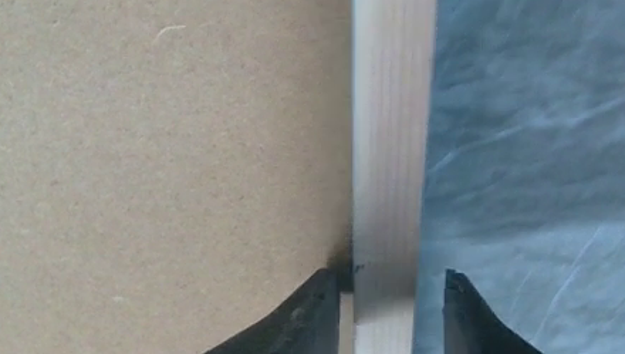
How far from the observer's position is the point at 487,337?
0.309ft

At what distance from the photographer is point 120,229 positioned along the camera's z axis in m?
0.165

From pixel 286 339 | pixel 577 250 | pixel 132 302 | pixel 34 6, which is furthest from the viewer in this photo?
pixel 132 302

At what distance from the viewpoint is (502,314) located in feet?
0.560

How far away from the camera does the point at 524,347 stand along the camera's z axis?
0.090m

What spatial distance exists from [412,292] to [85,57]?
0.298ft

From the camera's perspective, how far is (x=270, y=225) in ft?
0.523

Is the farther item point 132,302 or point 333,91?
point 132,302

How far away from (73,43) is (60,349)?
0.095 meters

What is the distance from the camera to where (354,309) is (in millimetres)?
156

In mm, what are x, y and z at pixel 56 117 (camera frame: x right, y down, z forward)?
(-56, -13, 149)

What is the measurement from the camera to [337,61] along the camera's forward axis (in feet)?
0.440

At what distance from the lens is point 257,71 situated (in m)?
0.138

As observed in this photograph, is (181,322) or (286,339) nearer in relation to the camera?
(286,339)

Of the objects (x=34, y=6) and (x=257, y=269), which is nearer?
(x=34, y=6)

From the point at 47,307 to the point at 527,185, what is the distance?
0.440 feet

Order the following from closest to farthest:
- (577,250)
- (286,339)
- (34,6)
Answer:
(286,339) < (34,6) < (577,250)

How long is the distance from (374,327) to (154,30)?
87 millimetres

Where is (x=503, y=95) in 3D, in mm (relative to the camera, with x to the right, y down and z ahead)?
(43, -18, 136)

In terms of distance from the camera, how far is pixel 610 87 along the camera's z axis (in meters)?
0.132

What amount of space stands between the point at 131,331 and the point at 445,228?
0.311 ft

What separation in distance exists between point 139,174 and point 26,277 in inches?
1.91

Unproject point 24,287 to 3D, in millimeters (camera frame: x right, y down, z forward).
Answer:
(-76, 30, 178)
